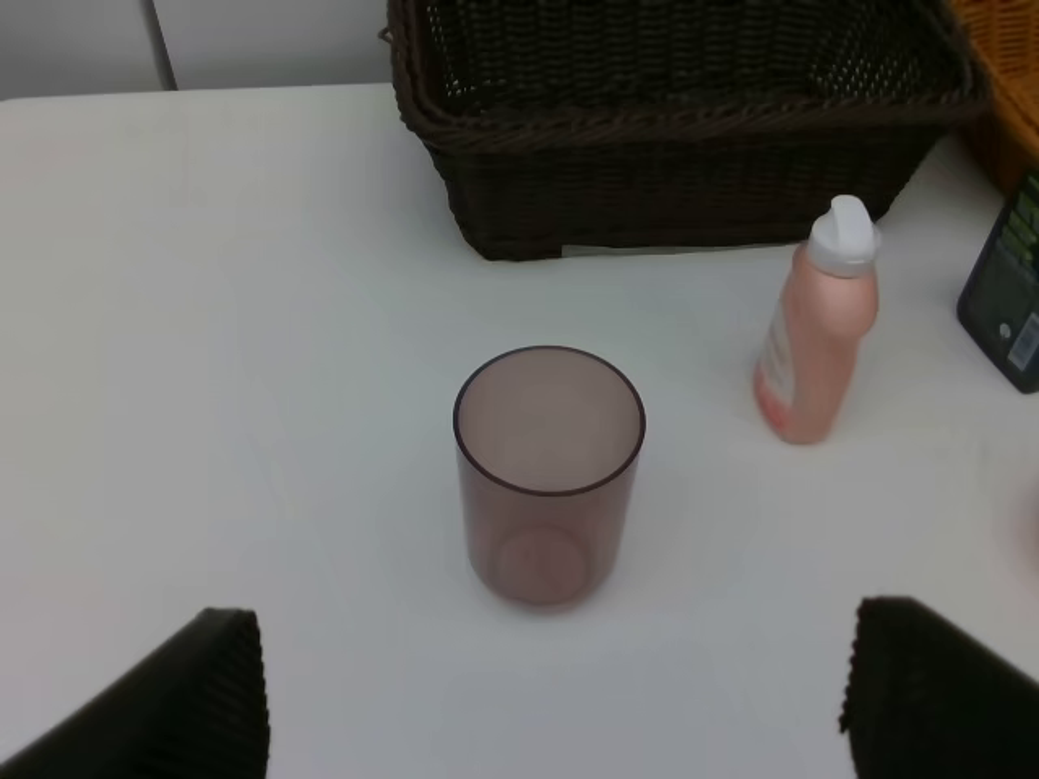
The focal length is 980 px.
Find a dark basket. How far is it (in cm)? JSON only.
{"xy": [582, 122], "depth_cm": 46.8}
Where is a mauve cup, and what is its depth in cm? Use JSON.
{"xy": [549, 421], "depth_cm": 40.0}
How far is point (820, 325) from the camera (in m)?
0.419
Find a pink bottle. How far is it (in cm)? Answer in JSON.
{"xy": [828, 304], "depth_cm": 41.3}
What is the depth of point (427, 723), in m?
0.380
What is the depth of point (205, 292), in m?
0.529
